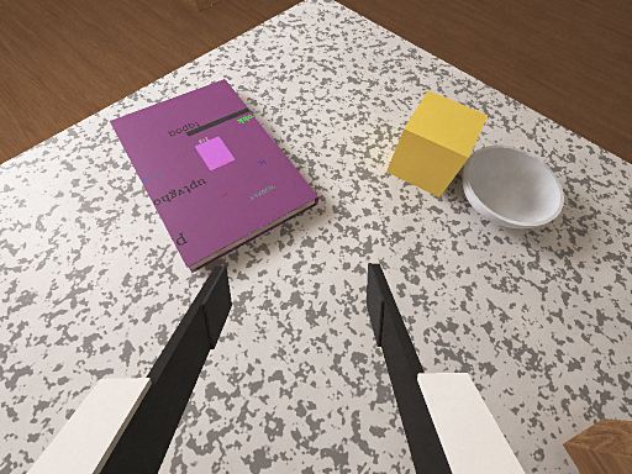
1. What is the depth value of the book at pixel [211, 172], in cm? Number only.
27.3
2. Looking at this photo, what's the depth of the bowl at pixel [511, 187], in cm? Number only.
29.6
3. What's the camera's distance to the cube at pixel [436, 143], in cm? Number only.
24.6
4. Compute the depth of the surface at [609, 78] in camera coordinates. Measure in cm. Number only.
193.8
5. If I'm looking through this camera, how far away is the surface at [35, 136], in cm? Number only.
148.4
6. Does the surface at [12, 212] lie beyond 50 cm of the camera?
No.
